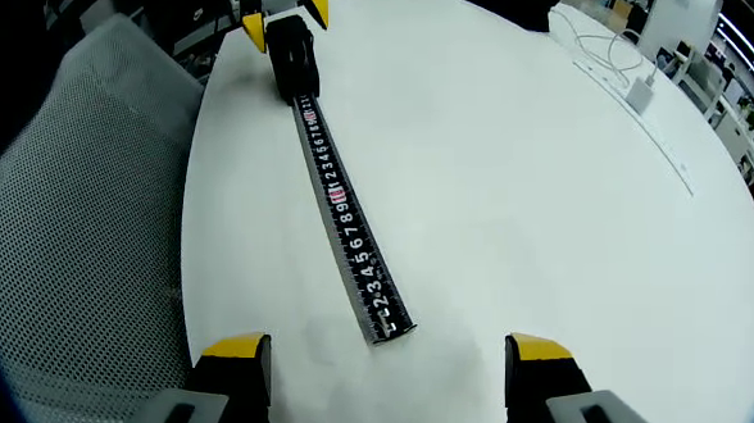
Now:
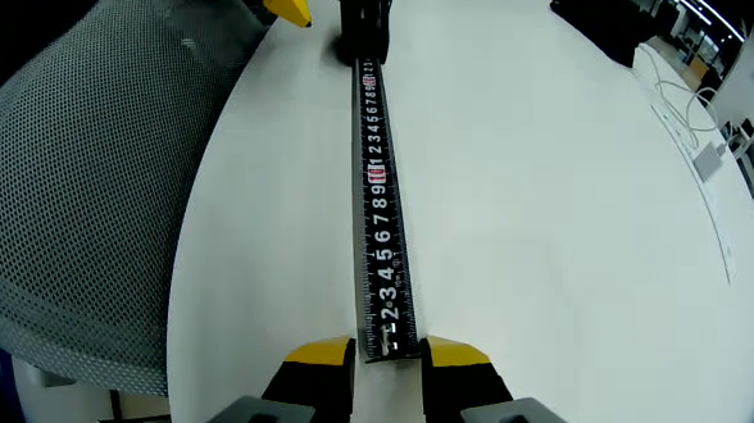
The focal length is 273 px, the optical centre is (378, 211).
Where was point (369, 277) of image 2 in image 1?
[355, 278]
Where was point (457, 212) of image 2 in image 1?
[410, 206]
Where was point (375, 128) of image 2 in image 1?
[325, 157]
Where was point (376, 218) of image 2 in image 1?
[347, 230]
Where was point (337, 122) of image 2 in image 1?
[292, 157]
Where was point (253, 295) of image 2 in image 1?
[261, 320]
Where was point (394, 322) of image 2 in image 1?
[386, 307]
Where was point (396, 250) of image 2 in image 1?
[371, 251]
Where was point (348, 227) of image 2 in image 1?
[324, 242]
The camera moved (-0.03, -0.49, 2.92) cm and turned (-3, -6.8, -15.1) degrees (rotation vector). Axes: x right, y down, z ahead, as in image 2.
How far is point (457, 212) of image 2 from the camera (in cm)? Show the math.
In image 1: (410, 206)
Lens distortion: small
With the camera's turn undone = (410, 206) rotated by (3, 6.8, 15.1) degrees = (445, 205)
Disparity in x = 445 − 457 = -12 px
Pixels from centre = 445 − 378 = 67 px
Depth = (focal length × move right − pixels from centre × move ahead) ÷ disparity = (273 × (-0.03) − 67 × 2.92) ÷ (-12) = (-8.19 − 195.64) ÷ (-12) = -203.83 ÷ (-12) = 17.0 cm
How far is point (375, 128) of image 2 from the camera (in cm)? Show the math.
In image 1: (325, 157)
Lens distortion: small
With the camera's turn undone = (325, 157) rotated by (3, 6.8, 15.1) degrees = (375, 135)
Disparity in y = 135 − 128 = 7 px, too small to triangulate
Depth by eye ≈ 17.5 cm
